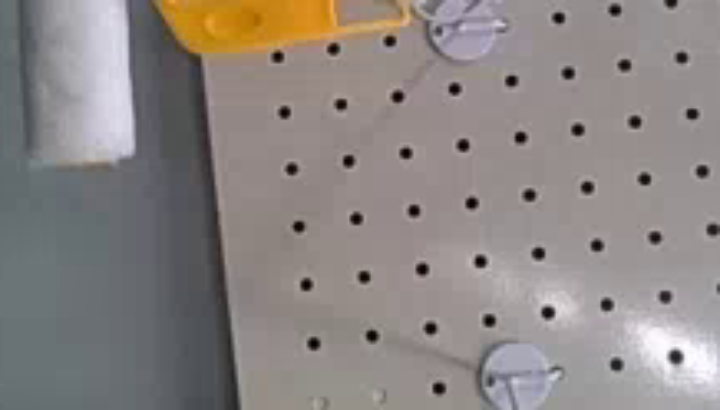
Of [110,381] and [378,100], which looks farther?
[110,381]

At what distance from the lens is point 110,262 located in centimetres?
38.9

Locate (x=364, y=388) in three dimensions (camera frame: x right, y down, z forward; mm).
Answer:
(2, 89, 359)

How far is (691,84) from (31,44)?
1.008ft

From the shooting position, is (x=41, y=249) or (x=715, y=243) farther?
(x=41, y=249)

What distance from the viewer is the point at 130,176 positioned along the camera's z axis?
0.389m

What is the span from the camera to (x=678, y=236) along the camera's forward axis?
358mm

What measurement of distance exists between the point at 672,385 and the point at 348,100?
209mm

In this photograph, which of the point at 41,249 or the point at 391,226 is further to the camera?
the point at 41,249

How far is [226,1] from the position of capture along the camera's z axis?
27.4 cm

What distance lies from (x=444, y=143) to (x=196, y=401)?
188 millimetres

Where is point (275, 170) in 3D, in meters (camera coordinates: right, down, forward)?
(-0.043, -0.018, 0.360)

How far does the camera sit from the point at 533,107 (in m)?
0.359

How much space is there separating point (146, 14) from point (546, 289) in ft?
0.850

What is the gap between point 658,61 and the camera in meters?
0.358

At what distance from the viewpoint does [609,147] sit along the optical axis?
35.8 centimetres

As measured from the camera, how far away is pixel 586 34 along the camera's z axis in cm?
35.9

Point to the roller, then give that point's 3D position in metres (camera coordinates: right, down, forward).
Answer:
(80, 64), at (-0.108, -0.054, 0.268)
